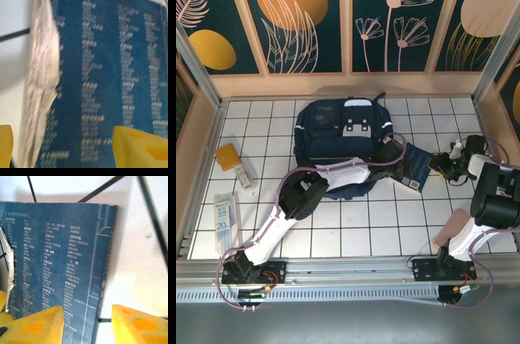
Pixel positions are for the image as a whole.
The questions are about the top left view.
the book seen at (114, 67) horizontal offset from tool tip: Right: 4 cm
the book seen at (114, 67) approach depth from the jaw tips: 5 cm
